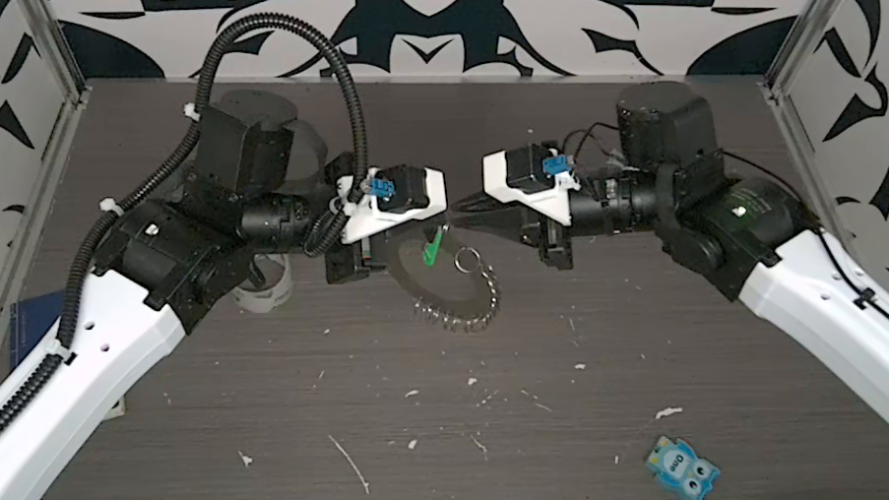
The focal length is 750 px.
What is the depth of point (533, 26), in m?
1.20
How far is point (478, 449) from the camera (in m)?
0.86
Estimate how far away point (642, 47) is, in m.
1.24
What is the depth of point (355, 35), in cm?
120.4
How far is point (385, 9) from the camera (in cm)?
116.5
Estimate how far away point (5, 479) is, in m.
0.41
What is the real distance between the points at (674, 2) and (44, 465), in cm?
107.3
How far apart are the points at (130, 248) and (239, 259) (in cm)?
7.3
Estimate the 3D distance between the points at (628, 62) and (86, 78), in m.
0.92
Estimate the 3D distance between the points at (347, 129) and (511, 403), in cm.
52.1
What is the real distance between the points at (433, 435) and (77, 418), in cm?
50.8
